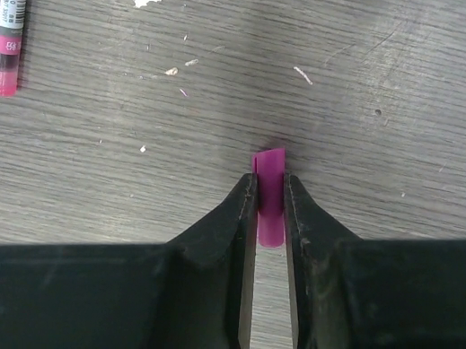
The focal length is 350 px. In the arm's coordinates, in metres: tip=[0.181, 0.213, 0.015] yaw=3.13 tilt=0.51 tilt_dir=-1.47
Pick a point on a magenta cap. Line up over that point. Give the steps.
Magenta cap: pixel (270, 165)
Where the gripper would land: (268, 179)
Error right in the picture ≈ 0.001 m
Error up in the picture ≈ 0.009 m
Picture right, in the arm's axes = (cos(yaw), sin(yaw)) = (cos(3.13), sin(3.13)) = (-1.000, 0.012)
Picture up, in the arm's axes = (-sin(yaw), cos(yaw)) = (-0.012, -1.000)
Move = error right × picture right + error up × picture up = 0.001 × (-1.000, 0.012) + 0.009 × (-0.012, -1.000) = (-0.001, -0.009) m
Goal = tip + move = (0.181, 0.213) + (-0.001, -0.009) = (0.180, 0.204) m
Length of the move = √((-0.001)² + (-0.009)²) = 0.009 m
Lined up already (within 0.02 m)? 0.009 < 0.02, so yes
